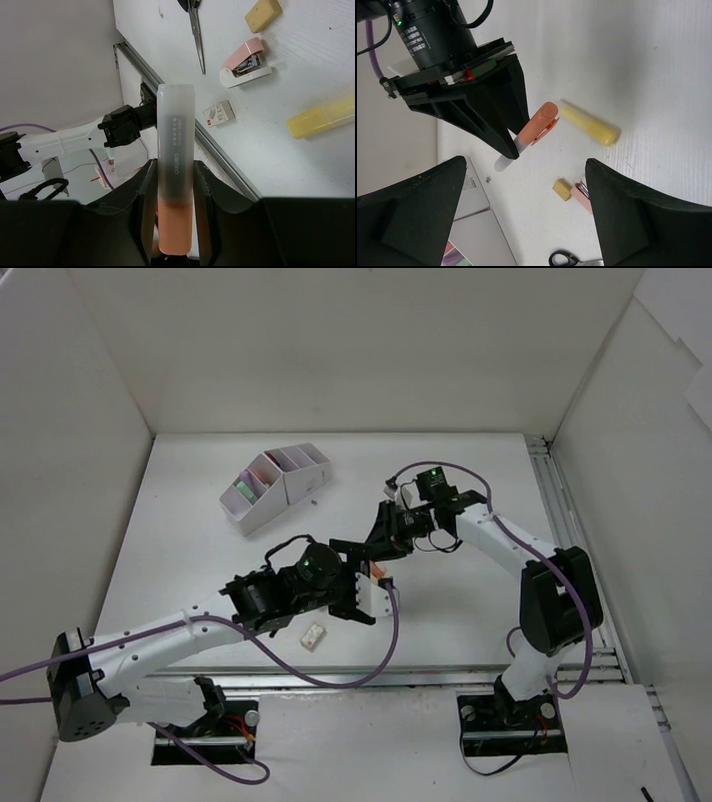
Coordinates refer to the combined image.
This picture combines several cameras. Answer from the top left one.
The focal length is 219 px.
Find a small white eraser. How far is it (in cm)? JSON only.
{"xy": [218, 113], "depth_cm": 32.9}
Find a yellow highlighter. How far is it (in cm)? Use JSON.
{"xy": [322, 119], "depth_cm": 19.4}
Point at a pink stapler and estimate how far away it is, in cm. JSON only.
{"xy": [246, 61], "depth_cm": 24.2}
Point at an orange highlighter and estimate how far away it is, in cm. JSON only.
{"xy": [175, 138], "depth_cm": 13.3}
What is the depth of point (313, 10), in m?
0.185
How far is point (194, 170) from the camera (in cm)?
12.5
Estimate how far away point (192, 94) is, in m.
0.131
